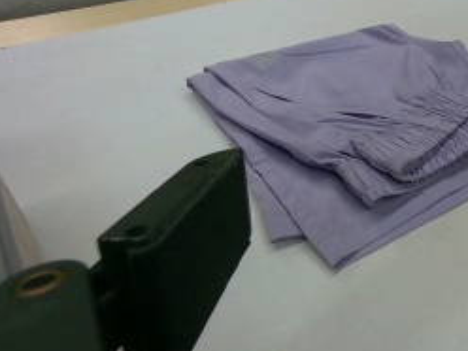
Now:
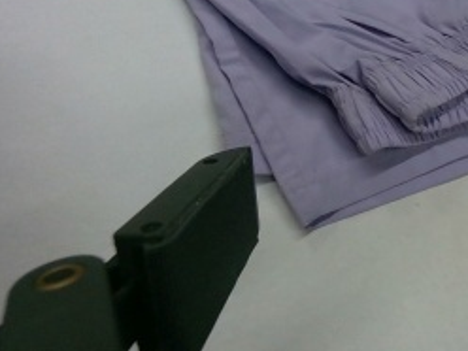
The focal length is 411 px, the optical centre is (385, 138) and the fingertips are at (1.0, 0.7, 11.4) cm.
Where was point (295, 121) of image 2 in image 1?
[313, 193]
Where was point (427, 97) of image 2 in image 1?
[406, 153]
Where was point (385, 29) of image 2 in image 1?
[369, 112]
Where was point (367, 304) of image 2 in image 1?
[391, 317]
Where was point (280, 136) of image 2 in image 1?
[304, 206]
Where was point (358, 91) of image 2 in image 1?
[356, 162]
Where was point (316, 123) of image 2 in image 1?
[329, 192]
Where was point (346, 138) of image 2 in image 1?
[353, 197]
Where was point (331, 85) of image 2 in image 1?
[334, 161]
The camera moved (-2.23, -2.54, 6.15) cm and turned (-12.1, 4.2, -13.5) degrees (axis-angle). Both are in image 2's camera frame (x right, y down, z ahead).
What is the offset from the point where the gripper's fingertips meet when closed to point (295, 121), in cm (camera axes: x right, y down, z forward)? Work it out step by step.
In image 1: (313, 193)
Lens distortion: small
With the camera's turn undone = (313, 193) rotated by (12.1, -4.2, 13.5) degrees = (281, 85)
Shift in y = 85 - 121 = -36 px
Pixels from centre = 85 - 138 = -53 px
Depth = (focal length × move down - pixels from centre × move ahead) / shift = (411 × (-2.54) - (-53) × 6.15) / (-36) = (-1043.94 - (-325.95)) / (-36) = -717.99 / (-36) = 19.9 cm
Right of the camera = (x - centre x) × depth / focal length = (295 - 385) × 19.9 / 411 = -4.4 cm
Down from the camera = (y - centre y) × depth / focal length = (121 - 138) × 19.9 / 411 = -0.8 cm
Offset = (right, down, depth) - fingertips = (-4.4, -0.8, 19.9) - (1.0, 0.7, 11.4) = (-5.4, -1.5, 8.5) cm
Would the fingertips close on that exact spot? no
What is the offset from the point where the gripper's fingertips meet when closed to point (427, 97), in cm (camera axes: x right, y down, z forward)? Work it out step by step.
In image 1: (406, 153)
Lens distortion: small
With the camera's turn undone = (406, 153) rotated by (12.1, -4.2, 13.5) degrees = (382, 67)
Shift in x = 382 - 427 = -45 px
Pixels from centre = 382 - 385 = -3 px
Depth = (focal length × move right - pixels from centre × move ahead) / shift = (411 × (-2.23) - (-3) × 6.15) / (-45) = (-916.53 - (-18.45)) / (-45) = -898.08 / (-45) = 20.0 cm
Right of the camera = (x - centre x) × depth / focal length = (427 - 385) × 20.0 / 411 = 2.0 cm
Down from the camera = (y - centre y) × depth / focal length = (97 - 138) × 20.0 / 411 = -2.0 cm
Offset = (right, down, depth) - fingertips = (2.0, -2.0, 20.0) - (1.0, 0.7, 11.4) = (1.0, -2.7, 8.6) cm
Would the fingertips close on that exact spot? no
